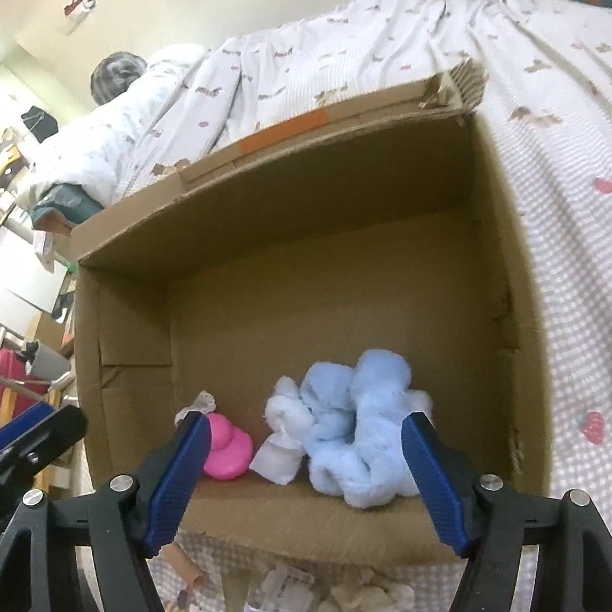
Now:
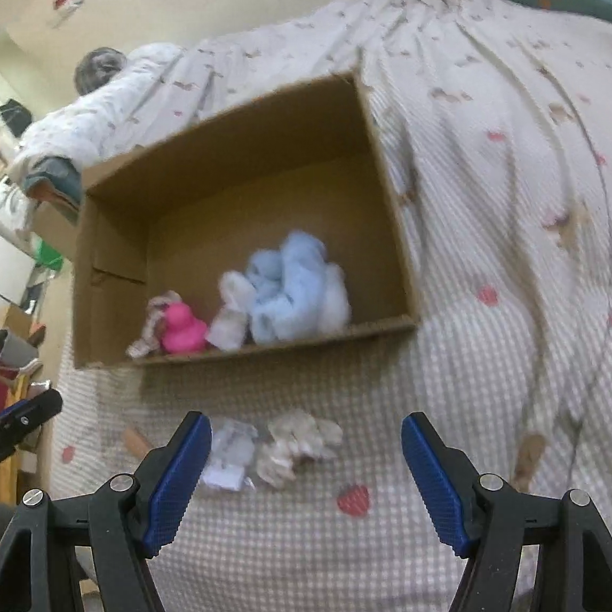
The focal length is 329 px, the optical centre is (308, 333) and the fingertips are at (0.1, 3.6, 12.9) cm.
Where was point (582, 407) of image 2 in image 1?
out of view
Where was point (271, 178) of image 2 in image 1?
[329, 240]
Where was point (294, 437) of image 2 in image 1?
out of view
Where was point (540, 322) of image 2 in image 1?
out of view
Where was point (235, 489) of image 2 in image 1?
out of view
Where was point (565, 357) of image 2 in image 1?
out of view
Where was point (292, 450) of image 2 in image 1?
out of view
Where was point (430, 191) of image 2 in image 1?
[538, 271]
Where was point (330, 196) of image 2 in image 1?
[413, 276]
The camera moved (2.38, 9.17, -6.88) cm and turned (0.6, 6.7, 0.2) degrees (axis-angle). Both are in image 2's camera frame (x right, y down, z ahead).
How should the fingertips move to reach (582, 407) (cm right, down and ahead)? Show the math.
Match in image 1: out of view, so can't triangulate
Depth by eye ≈ 15.4 cm
Right of the camera ≈ 17.8 cm
Down from the camera ≈ 4.9 cm
Offset = (right, down, depth) - fingertips = (17.8, 4.9, 15.4) - (0.1, 3.6, 12.9) = (17.7, 1.3, 2.5) cm
Between the fingers? no
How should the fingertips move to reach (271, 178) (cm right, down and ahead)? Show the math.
Match in image 1: (329, 240)
Lens distortion: too large to triangulate
Depth by eye ≈ 30.5 cm
Right of the camera ≈ -3.7 cm
Down from the camera ≈ -15.6 cm
Offset = (right, down, depth) - fingertips = (-3.7, -15.6, 30.5) - (0.1, 3.6, 12.9) = (-3.8, -19.2, 17.6) cm
Between the fingers? no
